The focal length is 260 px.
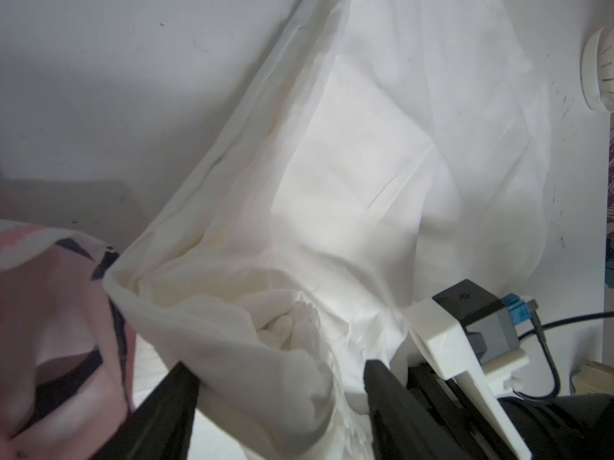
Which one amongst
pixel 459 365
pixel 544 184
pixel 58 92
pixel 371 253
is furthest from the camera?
pixel 544 184

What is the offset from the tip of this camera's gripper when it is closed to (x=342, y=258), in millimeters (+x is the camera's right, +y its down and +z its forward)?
(33, -30, 90)

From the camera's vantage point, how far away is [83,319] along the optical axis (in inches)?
4.37

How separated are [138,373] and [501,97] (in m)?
0.40

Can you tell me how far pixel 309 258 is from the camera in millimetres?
170

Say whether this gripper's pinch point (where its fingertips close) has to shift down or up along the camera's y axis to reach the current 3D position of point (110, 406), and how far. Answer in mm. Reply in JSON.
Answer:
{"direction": "down", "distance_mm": 25}

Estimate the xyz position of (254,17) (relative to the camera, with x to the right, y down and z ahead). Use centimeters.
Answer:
(-3.2, -11.7, 14.7)

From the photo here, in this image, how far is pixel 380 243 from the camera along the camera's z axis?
204 mm

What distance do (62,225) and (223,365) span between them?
0.10m

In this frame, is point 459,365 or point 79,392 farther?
point 459,365

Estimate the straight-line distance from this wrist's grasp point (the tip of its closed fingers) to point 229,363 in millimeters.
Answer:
23

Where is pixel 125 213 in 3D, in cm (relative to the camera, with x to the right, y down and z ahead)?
(-8.9, -0.8, 11.8)

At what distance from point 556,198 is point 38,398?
0.54 metres

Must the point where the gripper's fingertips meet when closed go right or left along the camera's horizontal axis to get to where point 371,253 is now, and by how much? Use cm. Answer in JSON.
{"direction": "right", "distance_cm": 5.6}

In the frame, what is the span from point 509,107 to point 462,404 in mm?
296

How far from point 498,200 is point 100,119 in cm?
35.9

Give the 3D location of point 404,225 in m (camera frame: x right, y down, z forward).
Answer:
(0.077, -0.004, 0.216)

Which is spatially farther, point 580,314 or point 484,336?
point 580,314

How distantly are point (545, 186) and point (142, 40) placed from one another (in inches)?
18.15

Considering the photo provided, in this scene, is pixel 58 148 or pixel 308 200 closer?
pixel 58 148

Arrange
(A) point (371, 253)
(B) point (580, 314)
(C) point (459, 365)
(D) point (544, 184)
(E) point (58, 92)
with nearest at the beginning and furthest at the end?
(E) point (58, 92)
(C) point (459, 365)
(A) point (371, 253)
(D) point (544, 184)
(B) point (580, 314)

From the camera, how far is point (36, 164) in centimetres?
9.9

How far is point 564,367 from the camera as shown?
0.41 metres

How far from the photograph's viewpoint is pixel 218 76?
13.8cm

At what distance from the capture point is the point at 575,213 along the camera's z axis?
0.42m

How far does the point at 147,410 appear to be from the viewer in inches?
2.63

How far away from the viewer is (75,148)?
10.6 centimetres
